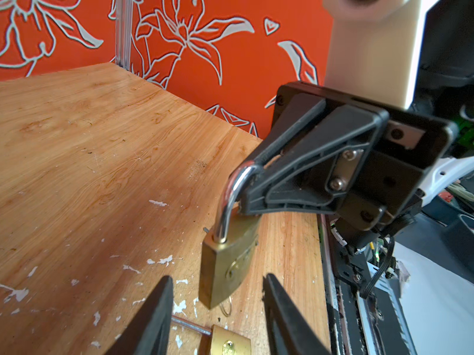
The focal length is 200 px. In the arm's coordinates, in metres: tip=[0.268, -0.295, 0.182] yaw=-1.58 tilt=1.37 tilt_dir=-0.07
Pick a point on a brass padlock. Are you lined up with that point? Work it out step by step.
Brass padlock: pixel (230, 240)
Going straight down, the gripper lands at: (203, 305)
Offset right in the picture ≈ 0.005 m
Offset up in the picture ≈ 0.016 m
Picture right, in the arm's axes = (cos(yaw), sin(yaw)) = (cos(-1.58), sin(-1.58)) = (-0.009, -1.000)
Picture up, in the arm's axes = (-sin(yaw), cos(yaw)) = (1.000, -0.009)
Move = offset right × picture right + offset up × picture up = 0.005 × (-0.009, -1.000) + 0.016 × (1.000, -0.009) = (0.016, -0.005) m
New position = tip + move = (0.268, -0.295) + (0.016, -0.005) = (0.284, -0.300) m
Length of the move = √(0.016² + (-0.005)²) = 0.017 m
Lined up (within 0.02 m)? 0.017 < 0.02, so yes
